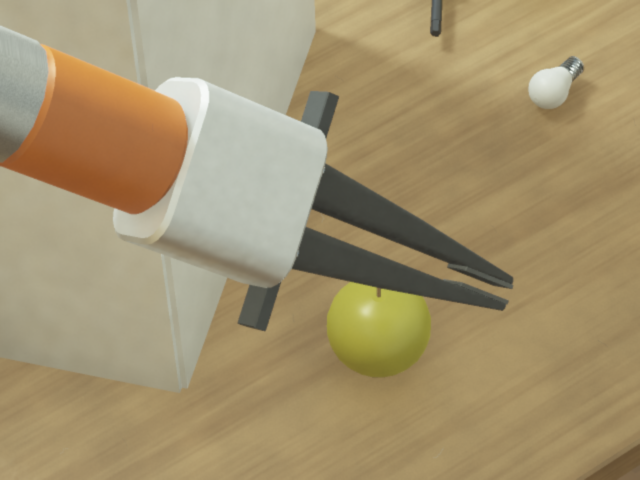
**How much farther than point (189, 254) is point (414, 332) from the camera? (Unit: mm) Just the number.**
404

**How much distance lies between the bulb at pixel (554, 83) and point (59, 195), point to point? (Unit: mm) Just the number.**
385

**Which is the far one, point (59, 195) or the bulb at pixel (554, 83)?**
bulb at pixel (554, 83)

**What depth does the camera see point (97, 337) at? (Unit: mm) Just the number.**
1155

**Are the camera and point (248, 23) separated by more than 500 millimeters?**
yes

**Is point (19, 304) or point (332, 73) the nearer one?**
point (19, 304)

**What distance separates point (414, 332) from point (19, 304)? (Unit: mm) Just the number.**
229

